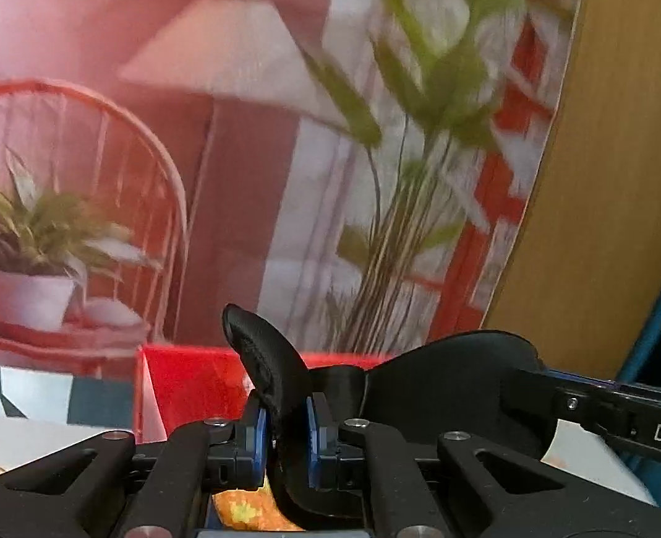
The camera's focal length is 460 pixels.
- Which of the red strawberry box at (194,382) and the black eye mask at (447,388) is at the front, depth-wise?
- The black eye mask is nearer.
- Checking: how far is the printed backdrop at (107,122) from my camera right now? Report lengths in mm.
- I'd say 482 mm.
- What is the distance between the printed backdrop at (107,122) and the black eye mask at (447,388), measured point to point? Report lengths in mm.
- Close to 479 mm.
- Distance of the spot at pixel (34,324) from the lens? Report lengths in mm.
- 551 mm from the camera.
- please estimate depth for the spot at pixel (457,400)
Report lengths in mm.
- About 196 mm from the camera.
